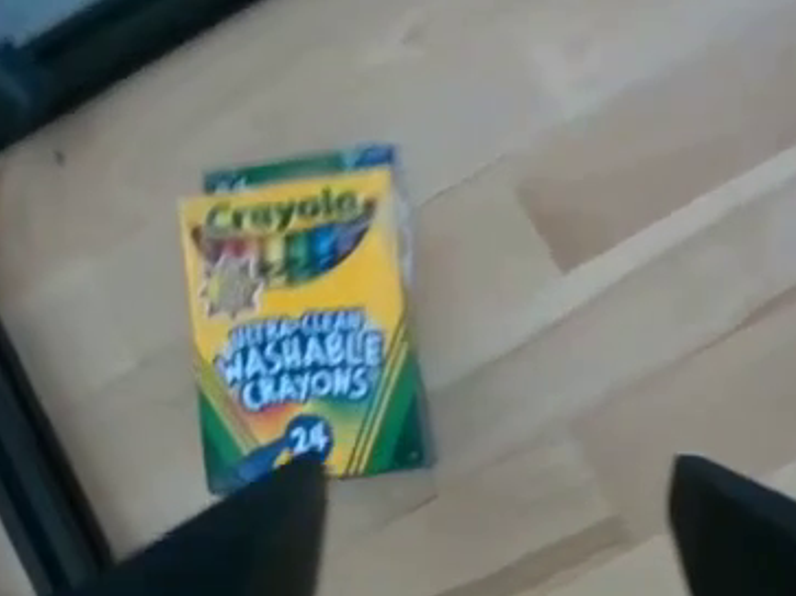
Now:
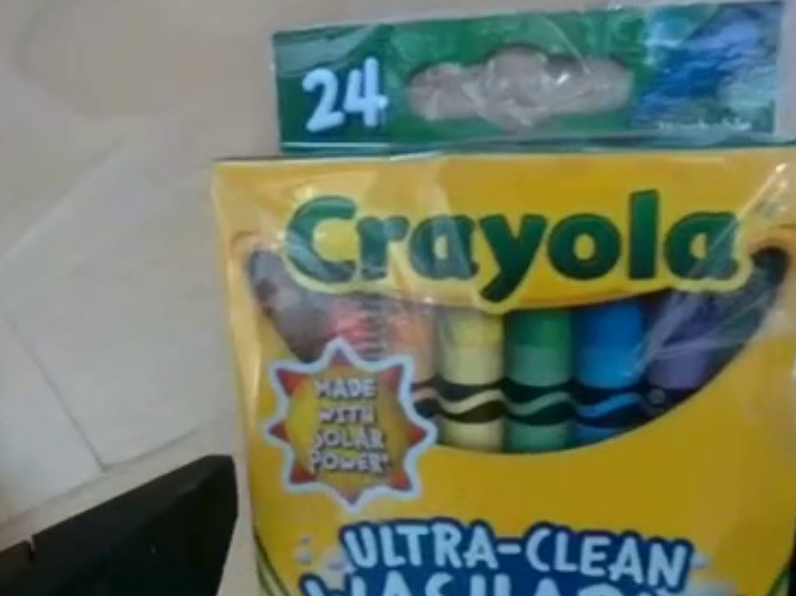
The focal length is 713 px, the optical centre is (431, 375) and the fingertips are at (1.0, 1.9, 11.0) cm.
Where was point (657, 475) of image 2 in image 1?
[345, 282]
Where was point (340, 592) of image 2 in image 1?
[231, 362]
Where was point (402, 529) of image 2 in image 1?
[254, 326]
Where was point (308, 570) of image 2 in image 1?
[217, 354]
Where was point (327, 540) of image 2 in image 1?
[224, 338]
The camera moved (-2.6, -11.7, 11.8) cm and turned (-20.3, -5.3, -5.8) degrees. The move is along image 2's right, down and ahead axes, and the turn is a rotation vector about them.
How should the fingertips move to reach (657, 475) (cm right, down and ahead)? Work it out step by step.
In image 1: (345, 282)
Lens distortion: small
Corrected for the turn = (345, 282) rotated by (20.3, 5.3, 5.8) degrees = (430, -4)
Parallax in y = -4 − 475 = -479 px
Pixels from centre = -4 − 375 = -379 px
Depth = (focal length × move down − pixels from centre × move ahead) ÷ parallax = (713 × (-11.7) − (-379) × 11.8) ÷ (-479) = (-8342.1 − (-4472.2)) ÷ (-479) = -3869.9 ÷ (-479) = 8.1 cm
Right of the camera = (x − centre x) × depth ÷ focal length = (657 − 431) × 8.1 ÷ 713 = 2.6 cm
Down from the camera = (y − centre y) × depth ÷ focal length = (475 − 375) × 8.1 ÷ 713 = 1.1 cm
Offset = (right, down, depth) − fingertips = (2.6, 1.1, 8.1) − (1.0, 1.9, 11.0) = (1.6, -0.8, -2.9) cm
Between the fingers? maybe
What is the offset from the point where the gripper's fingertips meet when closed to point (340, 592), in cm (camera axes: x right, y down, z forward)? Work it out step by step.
In image 1: (231, 362)
Lens distortion: small
Corrected for the turn = (231, 362) rotated by (20.3, 5.3, 5.8) degrees = (304, 81)
Parallax in y = 81 − 592 = -511 px
Pixels from centre = 81 − 375 = -294 px
Depth = (focal length × move down − pixels from centre × move ahead) ÷ parallax = (713 × (-11.7) − (-294) × 11.8) ÷ (-511) = (-8342.1 − (-3469.2)) ÷ (-511) = -4872.9 ÷ (-511) = 9.5 cm
Right of the camera = (x − centre x) × depth ÷ focal length = (340 − 431) × 9.5 ÷ 713 = -1.2 cm
Down from the camera = (y − centre y) × depth ÷ focal length = (592 − 375) × 9.5 ÷ 713 = 2.9 cm
Offset = (right, down, depth) − fingertips = (-1.2, 2.9, 9.5) − (1.0, 1.9, 11.0) = (-2.2, 1.0, -1.5) cm
Between the fingers? maybe
